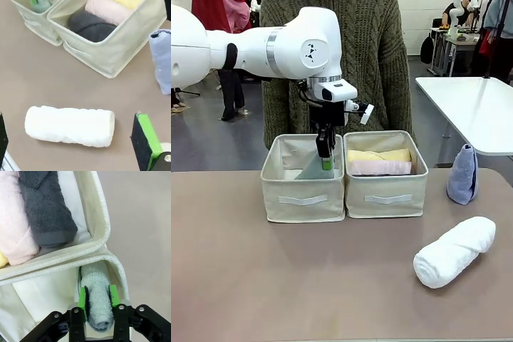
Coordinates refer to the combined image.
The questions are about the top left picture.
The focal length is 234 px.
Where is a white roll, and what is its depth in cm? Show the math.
Pixel: (70, 124)
Endpoints: (68, 143), (70, 107)
Size in the image = sqrt((70 - 68)**2 + (143 - 107)**2) = 36 px
Physical size ~ 8.2 cm
Distance = focal length * physical size / size in the image = 234 * 8.2 / 36 = 53.3 cm
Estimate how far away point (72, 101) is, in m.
0.62
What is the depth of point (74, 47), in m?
0.63
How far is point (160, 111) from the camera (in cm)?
51.2
